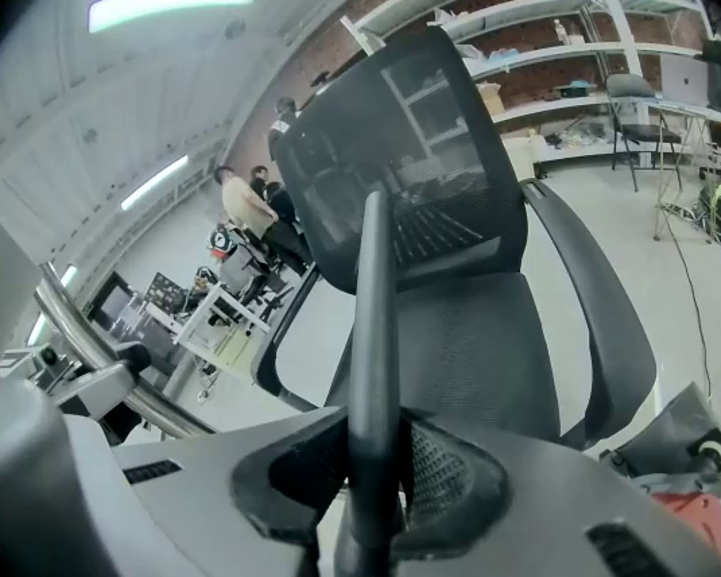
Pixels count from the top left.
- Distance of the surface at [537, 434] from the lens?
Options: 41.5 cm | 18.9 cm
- 18.9 cm
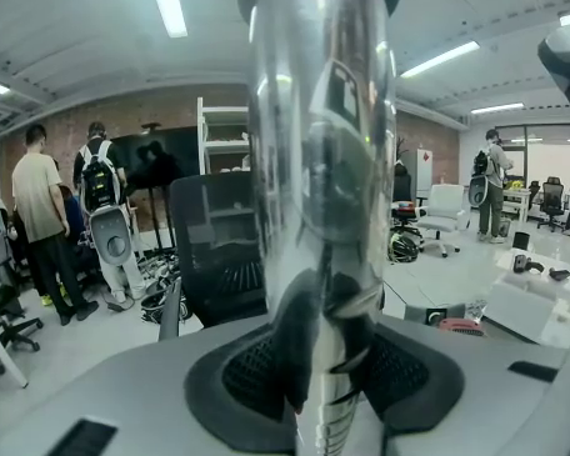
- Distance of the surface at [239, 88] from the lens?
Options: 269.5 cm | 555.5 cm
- 269.5 cm
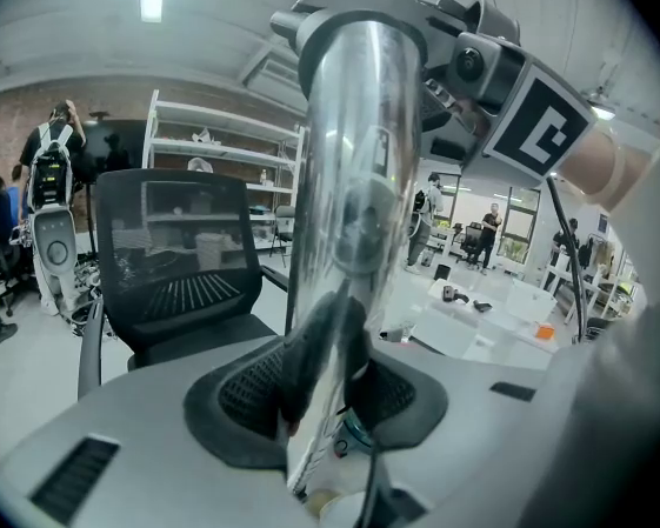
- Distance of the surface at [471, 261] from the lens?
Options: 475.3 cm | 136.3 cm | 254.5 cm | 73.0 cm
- 475.3 cm
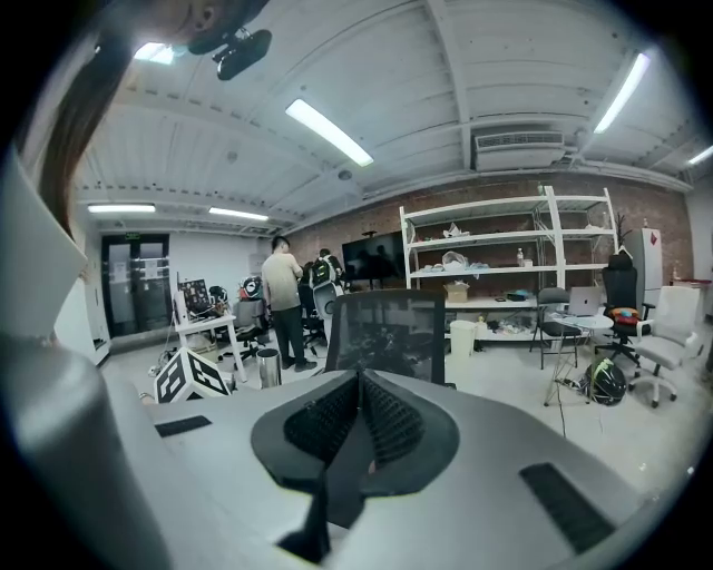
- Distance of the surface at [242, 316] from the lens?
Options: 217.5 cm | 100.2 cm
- 217.5 cm
